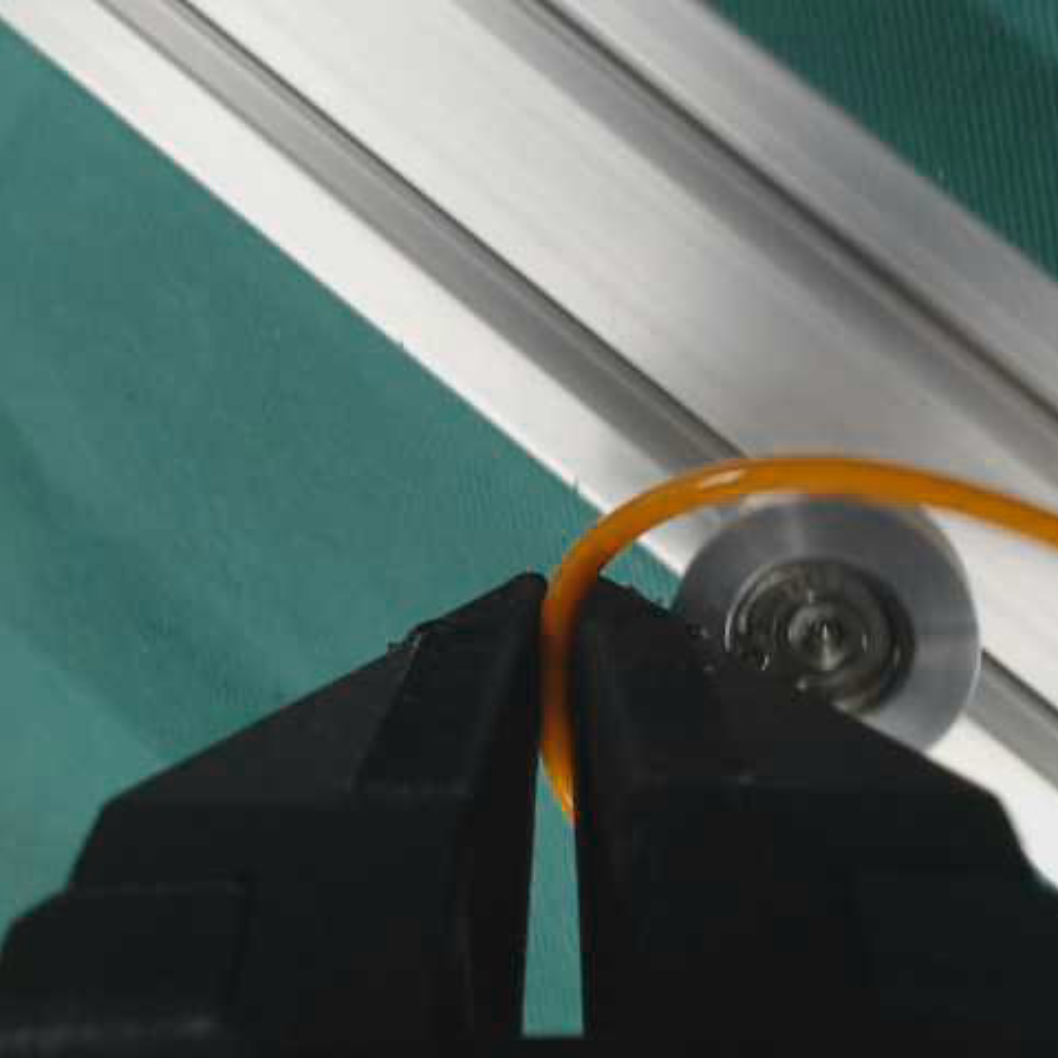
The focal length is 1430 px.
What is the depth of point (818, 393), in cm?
18.1
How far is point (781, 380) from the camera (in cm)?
18.2
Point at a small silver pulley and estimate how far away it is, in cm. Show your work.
Position in the image: (838, 596)
Opposite edges: (702, 550), (979, 653)
Size in pixels = sqrt((979 - 702)^2 + (653 - 550)^2) = 296 px
True size ≈ 3.0 cm
Depth = focal length * true size / size in pixels = 1430 * 3.0 / 296 = 14.5 cm
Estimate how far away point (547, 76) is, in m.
0.182
